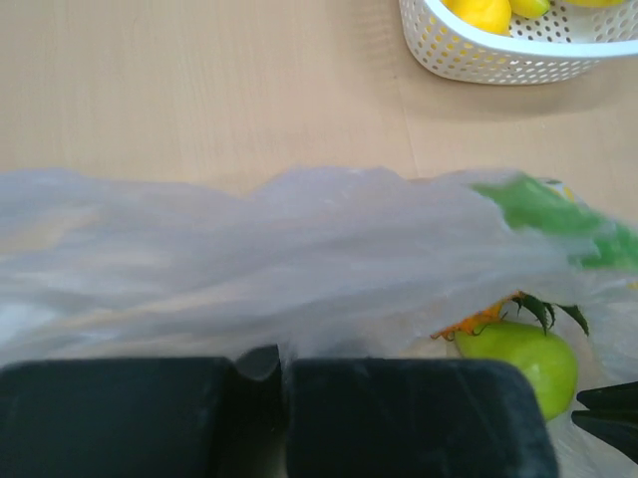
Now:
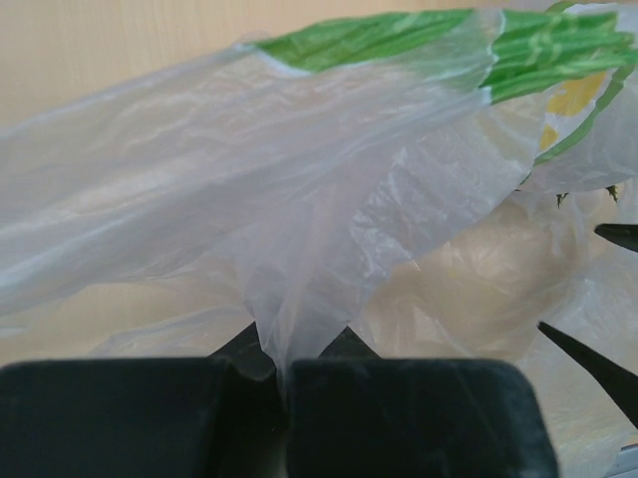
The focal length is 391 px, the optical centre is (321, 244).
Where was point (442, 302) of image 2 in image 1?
[438, 351]
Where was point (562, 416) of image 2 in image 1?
[566, 458]
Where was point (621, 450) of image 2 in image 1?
out of view
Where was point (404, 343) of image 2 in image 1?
hidden
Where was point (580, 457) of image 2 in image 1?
out of view
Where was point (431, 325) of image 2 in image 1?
hidden
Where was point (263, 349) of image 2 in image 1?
on the gripper
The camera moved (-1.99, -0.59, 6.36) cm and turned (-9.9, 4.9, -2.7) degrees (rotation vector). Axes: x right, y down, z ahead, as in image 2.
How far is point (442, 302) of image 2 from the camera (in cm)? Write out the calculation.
Same point in image 1: (438, 351)
Lens distortion: small
Corrected for the turn = (438, 351) rotated by (9.9, -4.9, 2.7) degrees = (396, 284)
Shift in x = 396 - 442 = -46 px
Pixels from centre = 396 - 321 = 75 px
Depth = (focal length * move right - pixels from centre * move ahead) / shift = (391 * (-1.99) - 75 * 6.36) / (-46) = (-778.09 - 477) / (-46) = -1255.09 / (-46) = 27.3 cm
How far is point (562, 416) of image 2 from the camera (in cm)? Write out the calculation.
Same point in image 1: (566, 458)
Lens distortion: small
Corrected for the turn = (566, 458) rotated by (9.9, -4.9, 2.7) degrees = (499, 379)
Shift in x = 499 - 562 = -63 px
Pixels from centre = 499 - 321 = 178 px
Depth = (focal length * move right - pixels from centre * move ahead) / shift = (391 * (-1.99) - 178 * 6.36) / (-63) = (-778.09 - 1132.08) / (-63) = -1910.17 / (-63) = 30.3 cm
